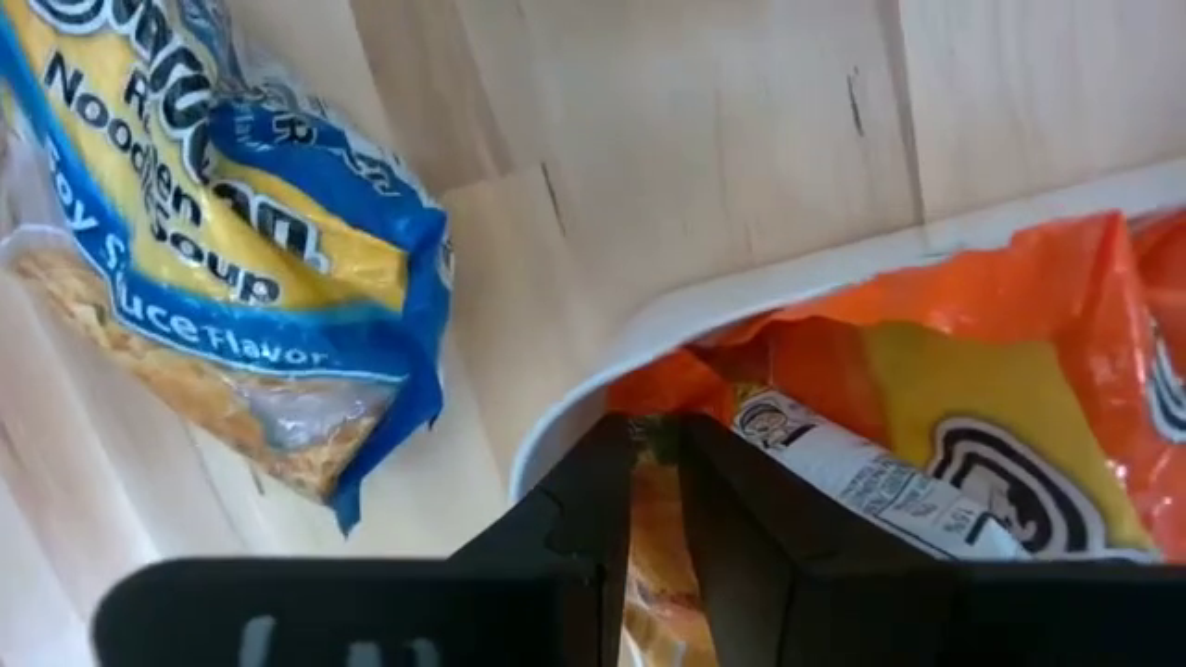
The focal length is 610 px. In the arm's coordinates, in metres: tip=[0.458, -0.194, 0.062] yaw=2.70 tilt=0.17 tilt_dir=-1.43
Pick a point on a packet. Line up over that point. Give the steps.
Packet: at (228, 234)
Where the gripper would land: (656, 355)
Error right in the image ≈ -0.080 m
Error up in the image ≈ 0.036 m
Image right, in the arm's axes = (cos(yaw), sin(yaw)) = (cos(2.70), sin(2.70)) = (-0.904, 0.427)
Image up, in the arm's axes = (-sin(yaw), cos(yaw)) = (-0.427, -0.904)
Move = error right × image right + error up × image up = -0.080 × (-0.904, 0.427) + 0.036 × (-0.427, -0.904) = (0.057, -0.067) m
New position = tip + move = (0.458, -0.194) + (0.057, -0.067) = (0.515, -0.261) m
Length of the move = √(0.057² + (-0.067)²) = 0.088 m
Lined up before the move (within 0.02 m)? 0.088 ≥ 0.02, so no
